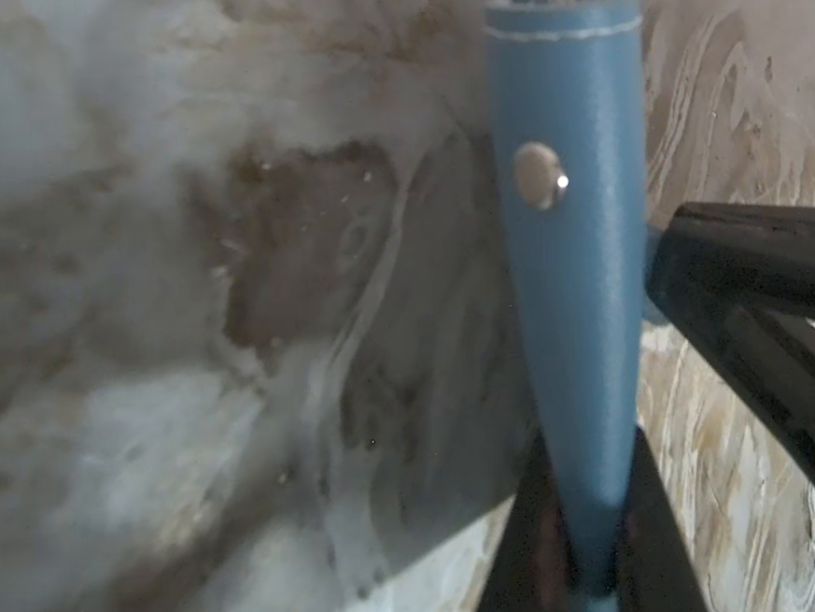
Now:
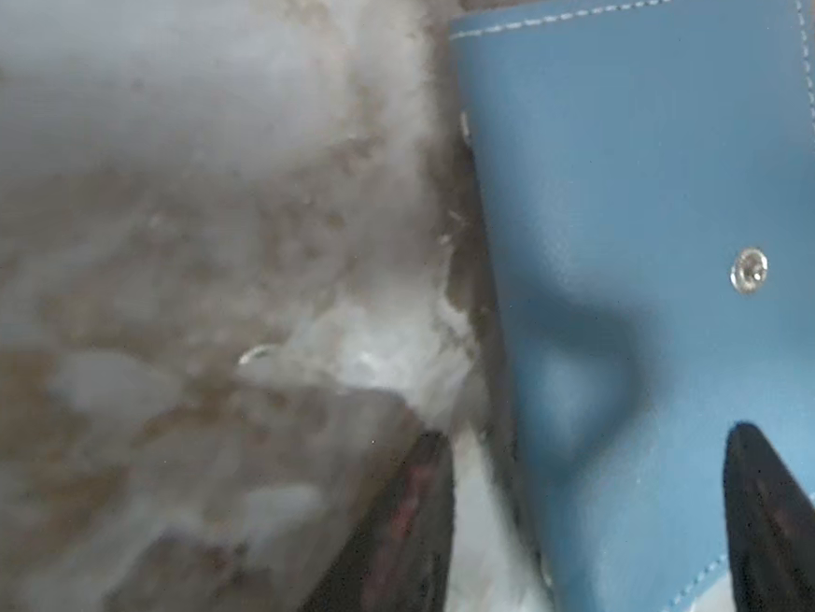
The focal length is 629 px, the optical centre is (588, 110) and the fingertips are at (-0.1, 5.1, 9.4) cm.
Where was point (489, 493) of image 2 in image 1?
[295, 540]
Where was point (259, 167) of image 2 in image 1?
out of view
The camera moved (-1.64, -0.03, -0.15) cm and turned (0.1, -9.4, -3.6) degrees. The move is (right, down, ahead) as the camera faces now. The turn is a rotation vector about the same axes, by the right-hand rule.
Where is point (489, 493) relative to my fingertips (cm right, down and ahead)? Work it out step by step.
Same point in image 1: (295, 540)
Lens distortion: small
With the camera's turn undone = (295, 540) rotated by (-0.1, 9.4, 3.6) degrees = (388, 500)
Disparity in x = 388 − 489 = -101 px
Pixels from centre = 388 − 588 = -200 px
Depth = (focal length × move right − pixels from centre × move ahead) ÷ disparity = (629 × (-1.64) − (-200) × (-0.15)) ÷ (-101) = (-1031.56 − 30) ÷ (-101) = -1061.56 ÷ (-101) = 10.5 cm
Right of the camera ≈ -1.7 cm
Down from the camera ≈ 6.0 cm
From the fingertips = (right, down, depth) − fingertips = (-1.7, 6.0, 10.5) − (-0.1, 5.1, 9.4) = (-1.6, 0.9, 1.1) cm
Between the fingers? maybe
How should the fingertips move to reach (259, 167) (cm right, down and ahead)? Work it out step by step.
Same point in image 1: out of view, so can't triangulate
Depth ≈ 8.3 cm
Right of the camera = (x − centre x) × depth ÷ focal length = (259 − 588) × 8.3 ÷ 629 = -4.3 cm
Down from the camera = (y − centre y) × depth ÷ focal length = (167 − 110) × 8.3 ÷ 629 = 0.8 cm
From the fingertips = (right, down, depth) − fingertips = (-4.3, 0.8, 8.3) − (-0.1, 5.1, 9.4) = (-4.2, -4.3, -1.1) cm
Between the fingers? no
